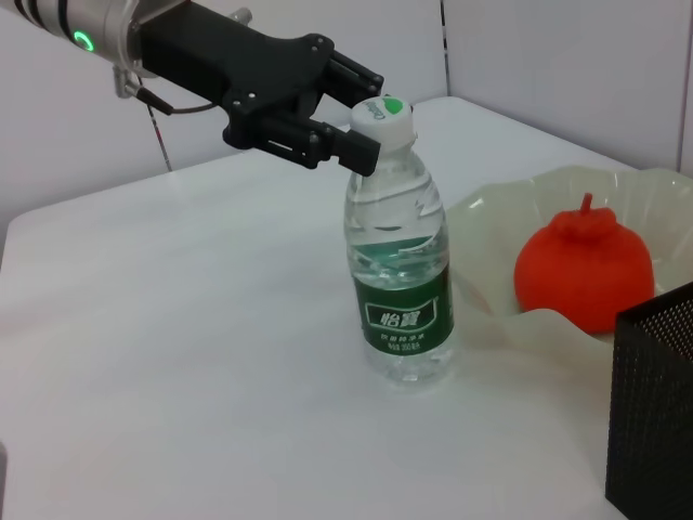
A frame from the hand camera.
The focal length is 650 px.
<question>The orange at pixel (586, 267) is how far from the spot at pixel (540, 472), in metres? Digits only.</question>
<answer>0.137</answer>
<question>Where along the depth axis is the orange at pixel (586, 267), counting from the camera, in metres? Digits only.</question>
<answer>0.416</answer>
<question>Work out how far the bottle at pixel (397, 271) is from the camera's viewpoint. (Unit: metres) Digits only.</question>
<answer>0.376</answer>
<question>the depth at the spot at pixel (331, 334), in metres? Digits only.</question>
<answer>0.484</answer>
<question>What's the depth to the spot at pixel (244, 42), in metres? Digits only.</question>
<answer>0.353</answer>
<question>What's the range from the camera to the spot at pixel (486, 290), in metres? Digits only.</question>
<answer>0.484</answer>
